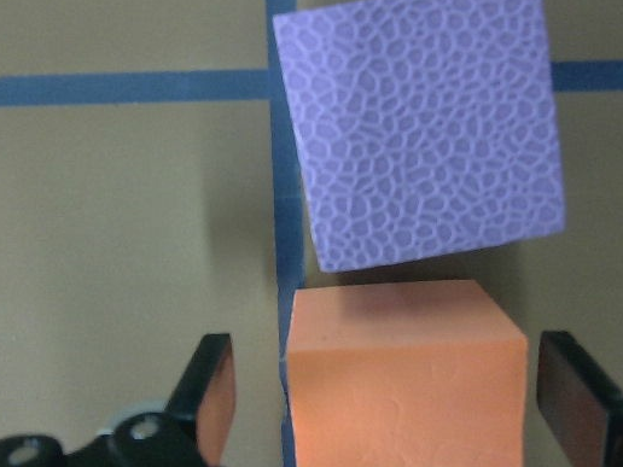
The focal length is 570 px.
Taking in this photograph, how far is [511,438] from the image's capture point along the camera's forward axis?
14.5 cm

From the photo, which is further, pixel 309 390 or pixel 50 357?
pixel 50 357

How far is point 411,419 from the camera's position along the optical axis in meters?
0.145

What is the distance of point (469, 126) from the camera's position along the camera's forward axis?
0.122m

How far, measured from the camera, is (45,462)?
98 mm

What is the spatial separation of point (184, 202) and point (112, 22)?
0.204 feet

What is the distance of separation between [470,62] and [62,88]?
137 millimetres

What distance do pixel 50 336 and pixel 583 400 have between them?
17.4cm

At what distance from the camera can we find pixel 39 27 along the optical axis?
18.6 centimetres

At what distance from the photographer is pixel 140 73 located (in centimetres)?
18.7

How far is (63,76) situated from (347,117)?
11.5cm

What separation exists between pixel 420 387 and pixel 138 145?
12.0 centimetres

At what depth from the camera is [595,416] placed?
11.2 cm

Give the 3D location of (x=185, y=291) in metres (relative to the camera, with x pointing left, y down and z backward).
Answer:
(0.044, 0.020, -0.201)

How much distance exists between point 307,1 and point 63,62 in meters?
0.082

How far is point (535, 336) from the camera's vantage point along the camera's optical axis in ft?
0.648

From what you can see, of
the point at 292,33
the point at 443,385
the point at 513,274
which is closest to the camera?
the point at 292,33

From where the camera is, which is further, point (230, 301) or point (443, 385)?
point (230, 301)

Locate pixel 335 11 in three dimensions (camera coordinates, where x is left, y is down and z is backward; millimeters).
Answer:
(-5, -47, -118)

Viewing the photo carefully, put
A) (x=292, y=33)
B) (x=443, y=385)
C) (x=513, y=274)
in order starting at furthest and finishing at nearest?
1. (x=513, y=274)
2. (x=443, y=385)
3. (x=292, y=33)

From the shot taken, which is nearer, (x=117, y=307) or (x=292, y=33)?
(x=292, y=33)

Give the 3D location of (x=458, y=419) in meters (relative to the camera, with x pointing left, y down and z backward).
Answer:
(-0.038, 0.048, -0.145)

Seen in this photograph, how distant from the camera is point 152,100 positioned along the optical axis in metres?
0.189
